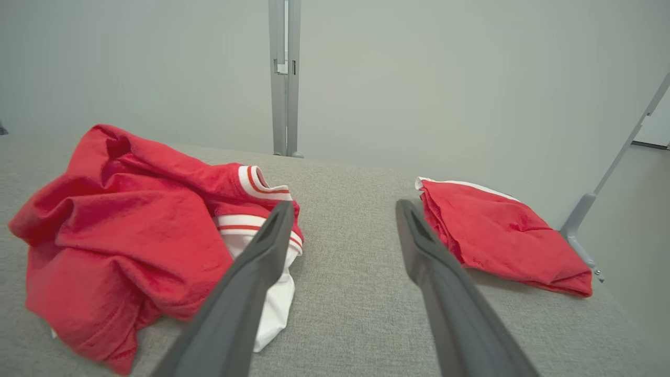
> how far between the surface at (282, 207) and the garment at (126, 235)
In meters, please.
My estimate is 0.148 meters.
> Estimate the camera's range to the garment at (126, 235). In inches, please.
Estimated at 7.0 inches.
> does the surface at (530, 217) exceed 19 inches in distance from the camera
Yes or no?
No
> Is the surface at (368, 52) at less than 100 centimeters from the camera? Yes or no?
Yes
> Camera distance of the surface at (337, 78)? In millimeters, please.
That's 639 millimeters.
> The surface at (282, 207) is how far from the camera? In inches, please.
About 4.1 inches.
